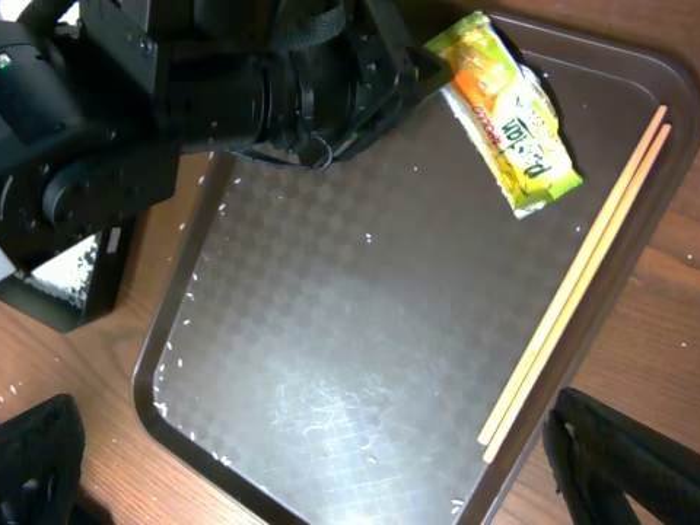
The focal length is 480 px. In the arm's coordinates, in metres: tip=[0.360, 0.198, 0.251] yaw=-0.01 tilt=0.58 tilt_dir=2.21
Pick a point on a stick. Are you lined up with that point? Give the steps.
Stick: at (575, 271)
Going straight down, the gripper lands at: (442, 317)
Gap right in the image ≈ 0.084 m
Gap up in the image ≈ 0.033 m
Image right, in the arm's axes = (cos(yaw), sin(yaw)) = (cos(-0.01), sin(-0.01)) = (1.000, -0.010)
Image up, in the arm's axes = (-sin(yaw), cos(yaw)) = (0.010, 1.000)
Move = gap right × image right + gap up × image up = 0.084 × (1.000, -0.010) + 0.033 × (0.010, 1.000) = (0.084, 0.032) m
Target = tip + move = (0.360, 0.198) + (0.084, 0.032) = (0.444, 0.230) m
Length of the move = √(0.084² + 0.032²) = 0.090 m
Lined up (within 0.02 m)? 0.090 ≥ 0.02, so no
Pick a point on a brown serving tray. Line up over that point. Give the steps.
Brown serving tray: at (363, 285)
Going straight down, the gripper lands at: (442, 317)
Gap right in the image ≈ -0.057 m
Gap up in the image ≈ 0.022 m
Image right, in the arm's axes = (cos(yaw), sin(yaw)) = (cos(-0.01), sin(-0.01)) = (1.000, -0.010)
Image up, in the arm's axes = (-sin(yaw), cos(yaw)) = (0.010, 1.000)
Move = gap right × image right + gap up × image up = -0.057 × (1.000, -0.010) + 0.022 × (0.010, 1.000) = (-0.057, 0.023) m
Target = tip + move = (0.360, 0.198) + (-0.057, 0.023) = (0.303, 0.221) m
Length of the move = √((-0.057)² + 0.023²) = 0.061 m
Lined up already (within 0.02 m)? 0.061 ≥ 0.02, so no
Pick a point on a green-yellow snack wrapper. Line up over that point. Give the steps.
Green-yellow snack wrapper: at (493, 94)
Going straight down, the gripper lands at: (442, 317)
Gap right in the image ≈ 0.035 m
Gap up in the image ≈ 0.150 m
Image right, in the arm's axes = (cos(yaw), sin(yaw)) = (cos(-0.01), sin(-0.01)) = (1.000, -0.010)
Image up, in the arm's axes = (-sin(yaw), cos(yaw)) = (0.010, 1.000)
Move = gap right × image right + gap up × image up = 0.035 × (1.000, -0.010) + 0.150 × (0.010, 1.000) = (0.037, 0.150) m
Target = tip + move = (0.360, 0.198) + (0.037, 0.150) = (0.397, 0.348) m
Length of the move = √(0.037² + 0.150²) = 0.154 m
Lined up already (within 0.02 m)? 0.154 ≥ 0.02, so no
